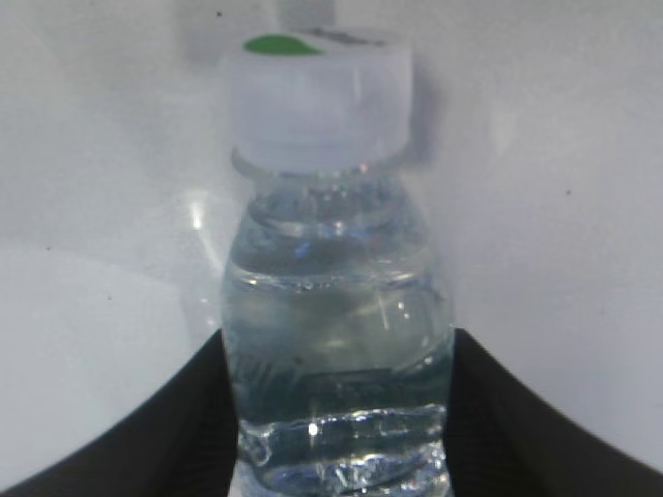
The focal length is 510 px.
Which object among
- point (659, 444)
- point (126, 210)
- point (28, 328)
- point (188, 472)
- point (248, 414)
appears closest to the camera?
point (188, 472)

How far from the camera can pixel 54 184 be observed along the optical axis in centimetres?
12.9

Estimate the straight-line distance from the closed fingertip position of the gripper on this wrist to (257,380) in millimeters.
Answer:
21

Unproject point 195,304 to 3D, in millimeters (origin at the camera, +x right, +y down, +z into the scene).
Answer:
(-40, 21, 148)

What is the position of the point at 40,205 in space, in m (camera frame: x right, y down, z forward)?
(-0.075, -0.007, 0.132)

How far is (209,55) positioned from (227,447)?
0.083 meters

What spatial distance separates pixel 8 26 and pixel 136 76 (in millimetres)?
27

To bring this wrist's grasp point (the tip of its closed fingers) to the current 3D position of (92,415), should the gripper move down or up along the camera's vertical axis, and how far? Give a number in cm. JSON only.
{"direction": "down", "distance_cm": 3.0}

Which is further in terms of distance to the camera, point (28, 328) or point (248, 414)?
point (28, 328)

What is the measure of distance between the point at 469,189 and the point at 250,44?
0.063m

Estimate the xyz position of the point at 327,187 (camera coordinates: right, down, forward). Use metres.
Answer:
(-0.001, -0.011, 0.125)

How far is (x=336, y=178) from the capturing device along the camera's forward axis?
124 millimetres

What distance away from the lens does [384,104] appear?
0.384 feet

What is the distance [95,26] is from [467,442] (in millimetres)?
114

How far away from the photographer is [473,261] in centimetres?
14.0

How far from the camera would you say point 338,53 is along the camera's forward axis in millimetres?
111

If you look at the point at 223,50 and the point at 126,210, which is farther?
the point at 126,210

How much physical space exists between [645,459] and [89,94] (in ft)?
0.695

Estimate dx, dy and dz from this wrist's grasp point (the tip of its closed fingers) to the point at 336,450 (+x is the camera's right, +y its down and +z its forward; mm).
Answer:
(-2, 14, -12)

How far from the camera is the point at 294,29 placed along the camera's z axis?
0.110 meters

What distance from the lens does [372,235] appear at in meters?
0.129

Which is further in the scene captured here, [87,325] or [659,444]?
[659,444]

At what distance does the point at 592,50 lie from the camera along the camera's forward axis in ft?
0.367

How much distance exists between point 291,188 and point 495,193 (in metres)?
0.052

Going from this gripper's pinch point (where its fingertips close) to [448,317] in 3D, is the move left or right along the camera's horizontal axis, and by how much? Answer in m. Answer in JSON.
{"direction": "right", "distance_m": 0.030}

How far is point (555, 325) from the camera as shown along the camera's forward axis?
0.152 meters

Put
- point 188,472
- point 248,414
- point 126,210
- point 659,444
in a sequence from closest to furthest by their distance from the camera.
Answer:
point 188,472
point 248,414
point 126,210
point 659,444
